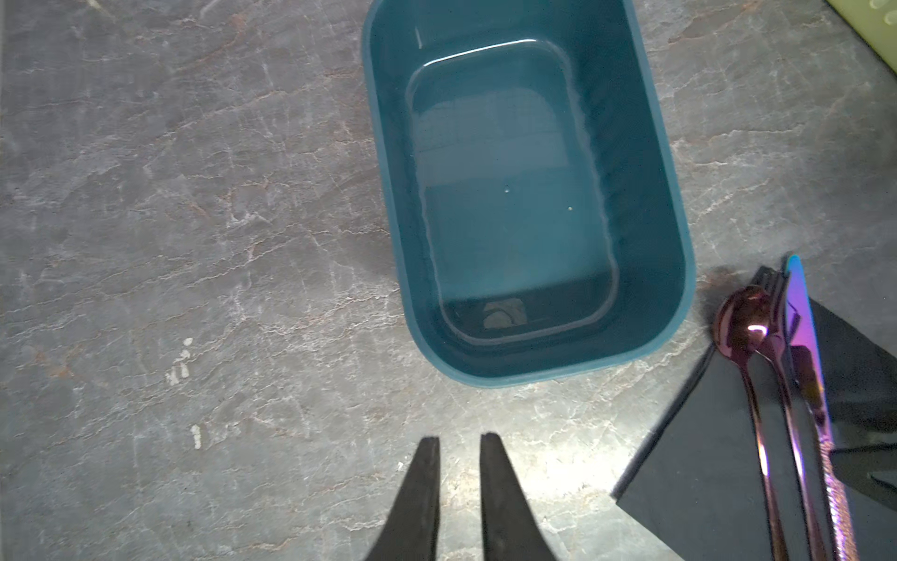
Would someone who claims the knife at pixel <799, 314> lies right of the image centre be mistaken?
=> No.
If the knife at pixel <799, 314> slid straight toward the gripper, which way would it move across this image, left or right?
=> Left.
